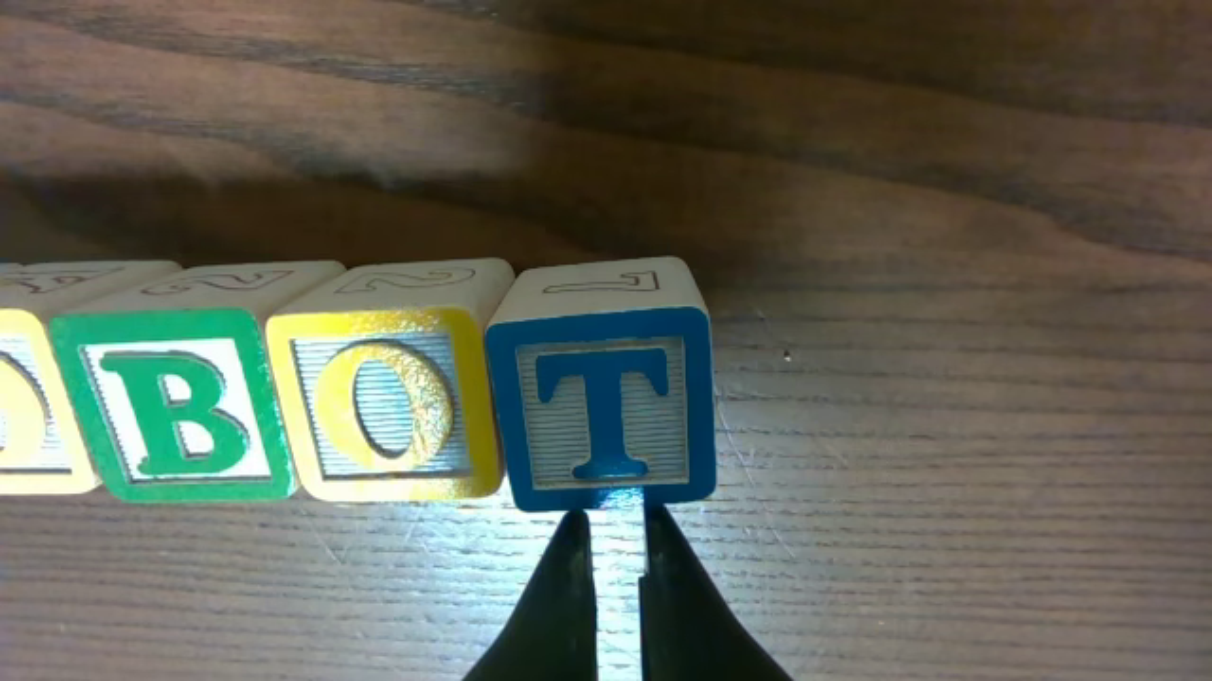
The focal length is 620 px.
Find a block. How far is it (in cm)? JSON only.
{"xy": [599, 328], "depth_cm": 8.0}
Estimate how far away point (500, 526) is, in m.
0.128
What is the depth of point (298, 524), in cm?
12.9
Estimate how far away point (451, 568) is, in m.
0.131
